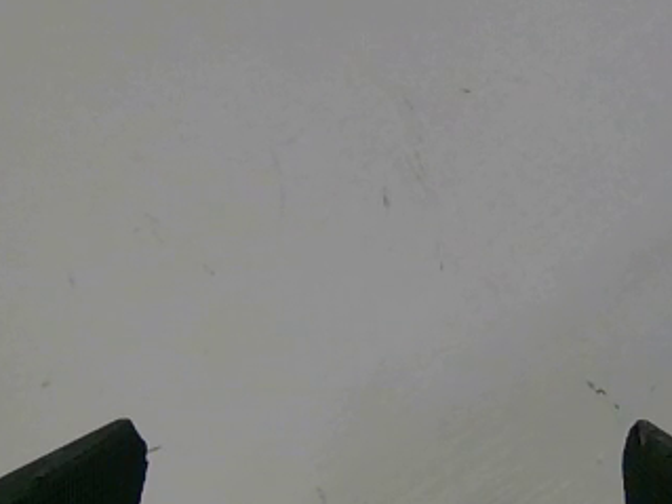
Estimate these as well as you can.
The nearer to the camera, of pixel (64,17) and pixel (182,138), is pixel (182,138).
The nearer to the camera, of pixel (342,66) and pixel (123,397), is pixel (123,397).
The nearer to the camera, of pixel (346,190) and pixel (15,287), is pixel (346,190).
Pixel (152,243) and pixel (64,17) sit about 0.170 metres from each other.
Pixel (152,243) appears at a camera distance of 0.316 metres.
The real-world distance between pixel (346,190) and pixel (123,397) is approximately 0.103 metres.
